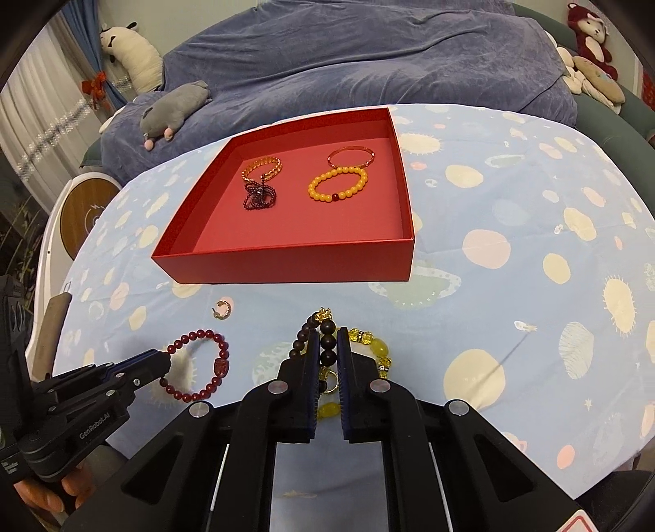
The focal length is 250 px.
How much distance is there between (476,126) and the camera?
12.10 inches

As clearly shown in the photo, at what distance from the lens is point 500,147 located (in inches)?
10.54

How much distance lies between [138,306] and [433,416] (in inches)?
12.78

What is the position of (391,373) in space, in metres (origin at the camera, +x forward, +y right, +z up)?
(0.158, 0.042, -0.066)

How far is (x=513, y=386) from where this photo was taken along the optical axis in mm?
128

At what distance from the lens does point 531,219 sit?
7.63 inches

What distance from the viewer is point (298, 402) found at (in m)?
0.074

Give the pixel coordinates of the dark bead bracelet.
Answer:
(327, 334)

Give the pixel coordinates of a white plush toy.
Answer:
(131, 53)

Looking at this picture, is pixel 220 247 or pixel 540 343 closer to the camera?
pixel 540 343

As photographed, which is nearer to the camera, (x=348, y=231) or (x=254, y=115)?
(x=348, y=231)

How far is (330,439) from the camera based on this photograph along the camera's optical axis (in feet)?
0.465

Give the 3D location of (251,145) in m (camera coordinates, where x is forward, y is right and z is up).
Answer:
(0.343, -0.120, 0.202)

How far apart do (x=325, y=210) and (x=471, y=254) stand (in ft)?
0.490

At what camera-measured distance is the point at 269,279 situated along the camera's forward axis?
21.3 cm

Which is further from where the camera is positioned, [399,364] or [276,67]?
[276,67]

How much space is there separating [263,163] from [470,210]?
0.943ft

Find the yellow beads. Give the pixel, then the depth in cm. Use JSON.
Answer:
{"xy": [378, 348], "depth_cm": 16.6}

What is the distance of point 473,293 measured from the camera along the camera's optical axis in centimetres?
17.4

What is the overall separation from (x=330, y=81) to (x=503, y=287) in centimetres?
88.9
